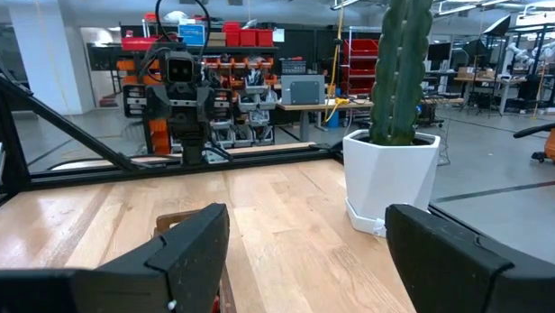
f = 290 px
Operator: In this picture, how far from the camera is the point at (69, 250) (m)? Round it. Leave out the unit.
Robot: 0.40
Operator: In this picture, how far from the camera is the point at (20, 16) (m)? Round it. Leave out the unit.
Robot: 4.04
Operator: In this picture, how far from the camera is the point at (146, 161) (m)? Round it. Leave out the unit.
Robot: 0.72
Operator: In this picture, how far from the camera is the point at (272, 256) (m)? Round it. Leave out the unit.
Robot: 0.39
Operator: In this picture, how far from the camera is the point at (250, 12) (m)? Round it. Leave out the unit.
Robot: 4.60
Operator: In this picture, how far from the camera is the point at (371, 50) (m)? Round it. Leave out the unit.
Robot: 4.49
